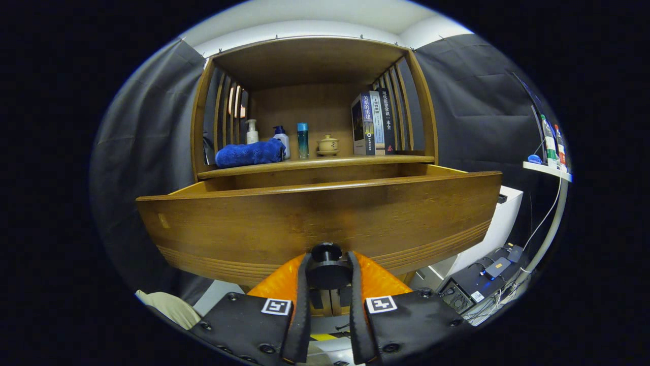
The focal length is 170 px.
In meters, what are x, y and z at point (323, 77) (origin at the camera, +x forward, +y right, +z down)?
(0.511, -0.026, -0.512)

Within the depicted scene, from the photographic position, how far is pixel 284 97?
577 mm

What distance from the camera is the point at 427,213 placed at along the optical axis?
0.479 feet

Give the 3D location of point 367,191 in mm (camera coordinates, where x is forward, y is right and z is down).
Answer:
(131, 30, 1)

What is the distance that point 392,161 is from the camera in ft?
1.04

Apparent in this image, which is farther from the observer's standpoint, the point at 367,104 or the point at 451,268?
the point at 367,104

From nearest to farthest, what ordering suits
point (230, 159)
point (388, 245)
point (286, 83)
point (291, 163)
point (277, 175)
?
1. point (388, 245)
2. point (291, 163)
3. point (230, 159)
4. point (277, 175)
5. point (286, 83)

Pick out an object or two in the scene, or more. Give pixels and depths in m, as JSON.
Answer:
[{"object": "blue towel", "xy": [249, 153], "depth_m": 0.352}, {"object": "countertop", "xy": [315, 163], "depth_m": 0.310}, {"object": "round drawer knob", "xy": [326, 267], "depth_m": 0.108}]

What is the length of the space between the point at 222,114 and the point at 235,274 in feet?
1.57

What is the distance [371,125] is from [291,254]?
49.2cm

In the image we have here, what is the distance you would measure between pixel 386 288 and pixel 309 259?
70mm

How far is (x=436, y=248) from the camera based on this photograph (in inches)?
6.41

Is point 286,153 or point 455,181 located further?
point 286,153

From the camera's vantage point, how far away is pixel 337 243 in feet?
0.47

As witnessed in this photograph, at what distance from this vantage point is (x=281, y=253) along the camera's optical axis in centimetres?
14.1

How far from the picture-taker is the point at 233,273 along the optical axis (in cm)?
14.4

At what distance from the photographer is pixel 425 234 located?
153mm

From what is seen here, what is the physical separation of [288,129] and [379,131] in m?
0.36
